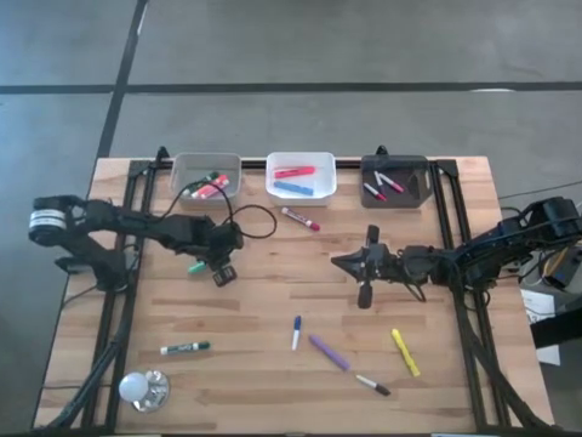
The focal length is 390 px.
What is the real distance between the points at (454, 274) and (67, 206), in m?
0.791
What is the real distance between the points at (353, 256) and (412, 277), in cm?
14.0
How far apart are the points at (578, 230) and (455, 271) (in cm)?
23.3
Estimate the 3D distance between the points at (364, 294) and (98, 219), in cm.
54.7
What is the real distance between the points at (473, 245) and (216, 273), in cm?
58.4
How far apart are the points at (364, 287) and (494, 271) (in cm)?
30.4
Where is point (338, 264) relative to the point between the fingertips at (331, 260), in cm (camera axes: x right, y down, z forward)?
1.5, 0.7, -1.4
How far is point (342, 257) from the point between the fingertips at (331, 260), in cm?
2.7
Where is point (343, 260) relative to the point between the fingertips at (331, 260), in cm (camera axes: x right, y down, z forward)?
2.8, -0.1, -0.6
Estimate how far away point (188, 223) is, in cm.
82.4
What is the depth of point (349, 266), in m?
0.883
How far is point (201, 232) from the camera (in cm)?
85.5
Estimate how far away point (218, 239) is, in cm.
86.0
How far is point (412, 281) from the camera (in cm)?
85.0
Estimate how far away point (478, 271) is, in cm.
87.7
